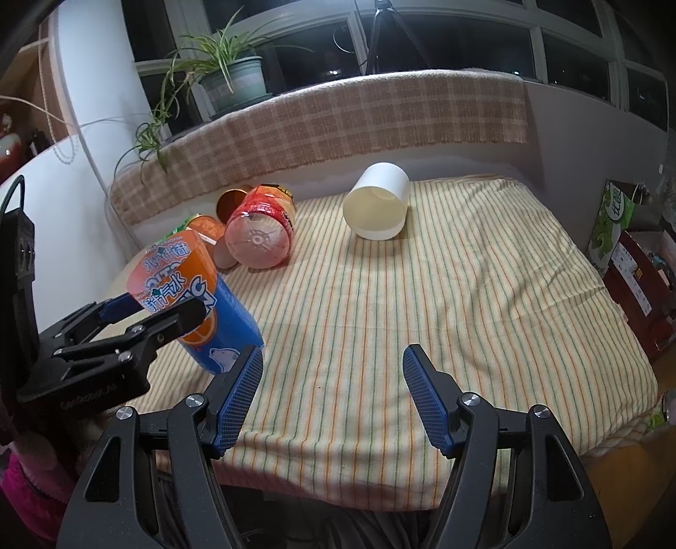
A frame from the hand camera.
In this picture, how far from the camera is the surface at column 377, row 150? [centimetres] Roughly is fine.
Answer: 39 centimetres
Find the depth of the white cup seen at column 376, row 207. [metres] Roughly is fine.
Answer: 0.28 metres
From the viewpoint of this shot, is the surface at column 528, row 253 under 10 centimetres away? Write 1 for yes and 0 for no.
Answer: 0
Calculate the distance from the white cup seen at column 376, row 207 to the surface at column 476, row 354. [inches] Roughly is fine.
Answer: 7 inches
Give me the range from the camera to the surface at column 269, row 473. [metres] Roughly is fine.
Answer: 0.14 metres
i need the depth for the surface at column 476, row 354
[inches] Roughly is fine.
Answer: 7 inches
